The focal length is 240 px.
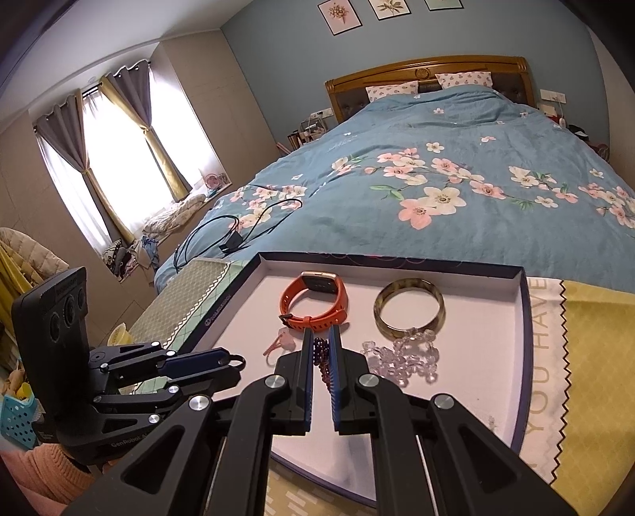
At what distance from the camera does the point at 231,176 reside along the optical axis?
2.26 meters

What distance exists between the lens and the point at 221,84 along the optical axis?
6.133 feet

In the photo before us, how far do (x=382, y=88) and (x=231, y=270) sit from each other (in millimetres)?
1955

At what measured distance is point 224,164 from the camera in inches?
85.75

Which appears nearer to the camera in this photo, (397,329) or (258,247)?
(397,329)

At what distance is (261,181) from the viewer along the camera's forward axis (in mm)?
1078

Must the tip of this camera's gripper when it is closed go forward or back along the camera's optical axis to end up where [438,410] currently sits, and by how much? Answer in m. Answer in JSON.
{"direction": "back", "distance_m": 0.068}

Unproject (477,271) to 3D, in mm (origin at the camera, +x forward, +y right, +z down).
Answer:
(175, 134, -3)

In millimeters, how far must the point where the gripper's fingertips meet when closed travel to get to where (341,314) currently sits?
85

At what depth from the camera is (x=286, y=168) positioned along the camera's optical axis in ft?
3.66

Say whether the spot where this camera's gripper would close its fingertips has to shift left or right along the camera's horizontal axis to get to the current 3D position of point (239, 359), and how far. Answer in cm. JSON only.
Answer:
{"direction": "left", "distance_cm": 6.4}

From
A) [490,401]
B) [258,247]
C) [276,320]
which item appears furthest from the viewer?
[258,247]

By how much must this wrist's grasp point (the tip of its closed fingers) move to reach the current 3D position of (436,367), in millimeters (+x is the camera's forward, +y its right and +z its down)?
(26, 85, 32)

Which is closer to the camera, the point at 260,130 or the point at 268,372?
the point at 268,372

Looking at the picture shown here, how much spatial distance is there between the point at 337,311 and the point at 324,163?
32.83 inches

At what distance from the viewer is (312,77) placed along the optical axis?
1818 millimetres

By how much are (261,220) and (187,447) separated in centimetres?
75.9

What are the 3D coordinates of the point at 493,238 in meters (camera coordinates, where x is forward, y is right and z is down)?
(0.308, 0.274, -0.057)

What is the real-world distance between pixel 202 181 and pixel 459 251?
8.914ft

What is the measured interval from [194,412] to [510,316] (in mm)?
218

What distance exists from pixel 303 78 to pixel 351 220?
2.34 meters

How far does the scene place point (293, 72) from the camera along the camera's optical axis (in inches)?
72.42

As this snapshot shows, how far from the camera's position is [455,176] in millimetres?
487

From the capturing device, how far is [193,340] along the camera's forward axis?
23.9 cm

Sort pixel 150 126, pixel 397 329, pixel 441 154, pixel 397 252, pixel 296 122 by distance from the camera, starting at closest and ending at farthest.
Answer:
pixel 397 329 → pixel 397 252 → pixel 441 154 → pixel 150 126 → pixel 296 122

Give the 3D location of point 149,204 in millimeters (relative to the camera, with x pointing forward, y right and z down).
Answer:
(1960, -1714, -711)

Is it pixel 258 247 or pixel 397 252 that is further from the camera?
pixel 258 247
